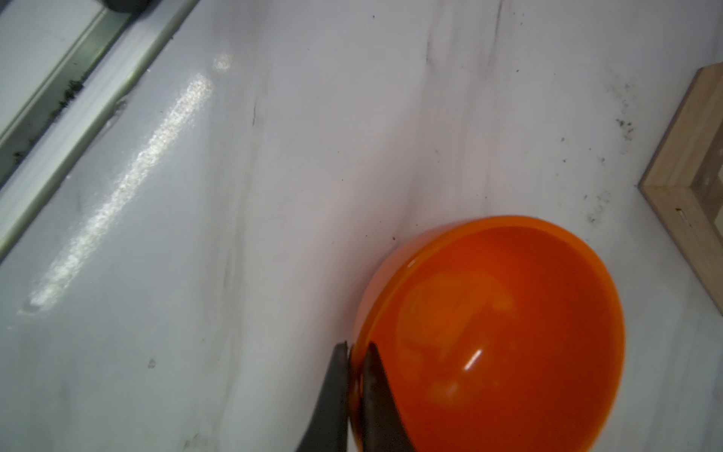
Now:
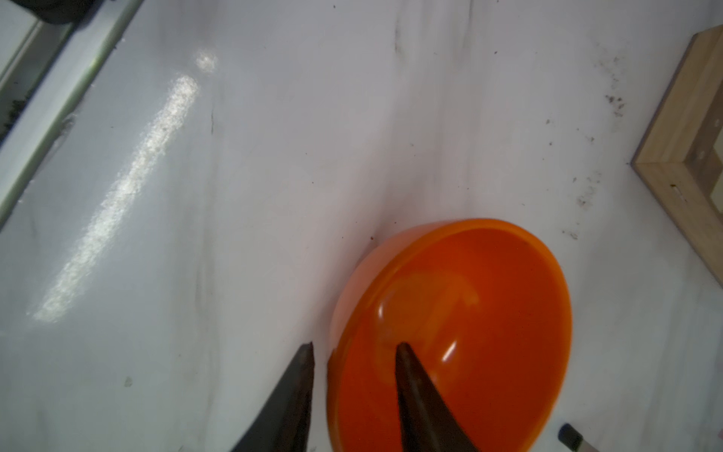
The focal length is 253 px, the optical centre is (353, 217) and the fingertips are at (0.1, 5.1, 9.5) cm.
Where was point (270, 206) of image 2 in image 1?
[301, 199]
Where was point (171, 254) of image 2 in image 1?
[204, 238]
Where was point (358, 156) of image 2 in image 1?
[386, 158]
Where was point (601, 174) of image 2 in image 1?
[610, 193]
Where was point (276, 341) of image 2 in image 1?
[296, 332]
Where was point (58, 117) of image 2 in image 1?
[113, 98]
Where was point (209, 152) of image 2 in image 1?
[249, 143]
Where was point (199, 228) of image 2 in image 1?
[233, 215]
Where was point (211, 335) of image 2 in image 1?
[235, 322]
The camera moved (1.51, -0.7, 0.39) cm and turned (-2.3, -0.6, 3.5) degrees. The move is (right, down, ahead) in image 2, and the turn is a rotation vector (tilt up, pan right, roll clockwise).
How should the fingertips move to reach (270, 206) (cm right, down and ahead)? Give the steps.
Match in image 1: (301, 199)
Lens distortion: small
Corrected for the turn = (301, 199) rotated by (2.3, 0.6, -3.5) degrees = (302, 192)
Shift in x = 302 − 270 = 32 px
Pixels from centre = 302 − 353 = -51 px
Depth = (focal length × move right − pixels from centre × move ahead) / shift = (253 × 1.51 − (-51) × 0.39) / 32 = (382.03 − (-19.89)) / 32 = 401.92 / 32 = 12.6 cm
Right of the camera = (x − centre x) × depth / focal length = (270 − 353) × 12.6 / 253 = -4.1 cm
Down from the camera = (y − centre y) × depth / focal length = (206 − 217) × 12.6 / 253 = -0.5 cm
Offset = (right, down, depth) − fingertips = (-4.1, -0.5, 12.6) − (0.1, 5.1, 9.5) = (-4.2, -5.6, 3.1) cm
Is that point where the fingertips would close? no
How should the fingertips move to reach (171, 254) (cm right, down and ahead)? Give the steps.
Match in image 1: (204, 238)
Lens distortion: small
Corrected for the turn = (204, 238) rotated by (2.3, 0.6, -3.5) degrees = (209, 237)
Shift in x = 209 − 171 = 38 px
Pixels from centre = 209 − 353 = -144 px
Depth = (focal length × move right − pixels from centre × move ahead) / shift = (253 × 1.51 − (-144) × 0.39) / 38 = (382.03 − (-56.16)) / 38 = 438.19 / 38 = 11.5 cm
Right of the camera = (x − centre x) × depth / focal length = (171 − 353) × 11.5 / 253 = -8.3 cm
Down from the camera = (y − centre y) × depth / focal length = (254 − 217) × 11.5 / 253 = 1.7 cm
Offset = (right, down, depth) − fingertips = (-8.3, 1.7, 11.5) − (0.1, 5.1, 9.5) = (-8.4, -3.4, 2.0) cm
Is that point where the fingertips would close? no
